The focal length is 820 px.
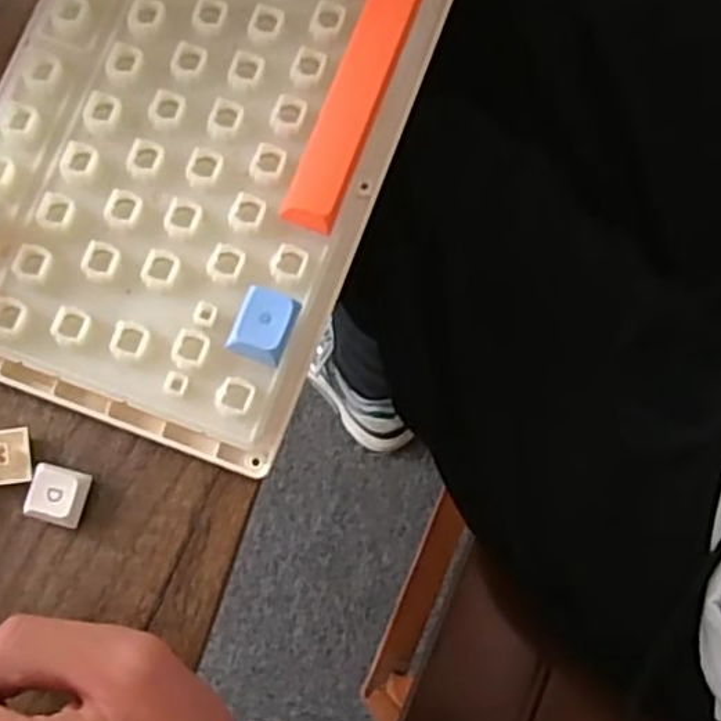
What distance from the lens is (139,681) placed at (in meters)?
0.209

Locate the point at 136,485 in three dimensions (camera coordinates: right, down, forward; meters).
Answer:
(-0.076, 0.042, 0.265)

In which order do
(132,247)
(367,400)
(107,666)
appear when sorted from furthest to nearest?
1. (367,400)
2. (132,247)
3. (107,666)

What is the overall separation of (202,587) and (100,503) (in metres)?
0.044

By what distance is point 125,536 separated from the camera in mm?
260

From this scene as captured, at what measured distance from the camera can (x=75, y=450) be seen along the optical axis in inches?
10.44

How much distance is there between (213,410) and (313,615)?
0.768 m

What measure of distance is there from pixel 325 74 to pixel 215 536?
0.532ft

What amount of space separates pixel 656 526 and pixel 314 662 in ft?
2.027

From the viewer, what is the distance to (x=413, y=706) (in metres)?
0.528

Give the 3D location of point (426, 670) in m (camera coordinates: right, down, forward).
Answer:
(0.044, 0.210, 0.534)

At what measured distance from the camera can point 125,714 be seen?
0.201 metres

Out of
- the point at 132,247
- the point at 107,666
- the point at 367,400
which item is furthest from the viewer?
the point at 367,400

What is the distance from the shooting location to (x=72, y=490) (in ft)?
0.829

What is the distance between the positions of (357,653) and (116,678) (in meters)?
0.794

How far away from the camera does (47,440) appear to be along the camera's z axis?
0.267m

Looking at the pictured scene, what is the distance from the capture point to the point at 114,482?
0.869 ft

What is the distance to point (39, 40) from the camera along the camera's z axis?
0.938 feet

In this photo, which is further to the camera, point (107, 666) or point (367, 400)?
point (367, 400)

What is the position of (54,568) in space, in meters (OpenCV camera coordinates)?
(-0.101, 0.068, 0.255)

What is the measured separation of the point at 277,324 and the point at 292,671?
0.788 m
